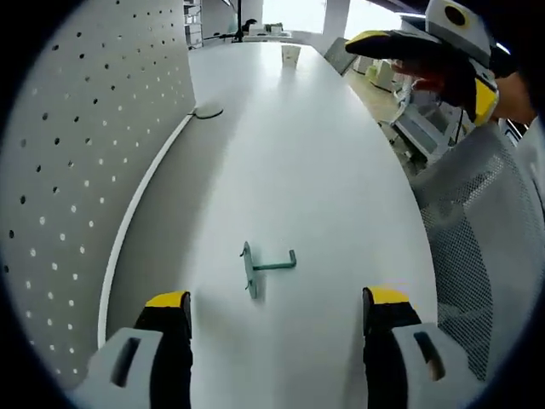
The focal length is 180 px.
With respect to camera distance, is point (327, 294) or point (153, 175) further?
point (153, 175)

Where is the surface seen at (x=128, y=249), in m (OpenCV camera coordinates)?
(-0.155, 0.043, 0.139)

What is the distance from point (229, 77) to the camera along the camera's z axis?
1.293ft

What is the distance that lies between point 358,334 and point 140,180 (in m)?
0.277

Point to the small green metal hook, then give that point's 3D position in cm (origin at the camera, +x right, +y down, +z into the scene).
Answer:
(266,265), at (-0.7, 4.5, 13.8)

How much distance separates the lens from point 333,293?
5.26 inches

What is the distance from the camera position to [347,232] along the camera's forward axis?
165 millimetres

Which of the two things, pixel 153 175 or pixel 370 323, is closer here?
pixel 370 323

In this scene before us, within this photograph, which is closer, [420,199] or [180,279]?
[180,279]

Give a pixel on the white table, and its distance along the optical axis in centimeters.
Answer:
[298,136], 24.1 centimeters

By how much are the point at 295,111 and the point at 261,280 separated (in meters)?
0.278

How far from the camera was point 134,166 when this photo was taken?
0.508ft

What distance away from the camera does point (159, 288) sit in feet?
0.408

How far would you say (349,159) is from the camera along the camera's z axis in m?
0.222

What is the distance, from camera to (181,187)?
0.183 m

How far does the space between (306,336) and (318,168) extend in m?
0.177

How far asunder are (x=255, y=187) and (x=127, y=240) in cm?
15.6

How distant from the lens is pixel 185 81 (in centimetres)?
21.3

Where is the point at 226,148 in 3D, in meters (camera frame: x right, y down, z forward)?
(-0.063, -0.077, 0.220)
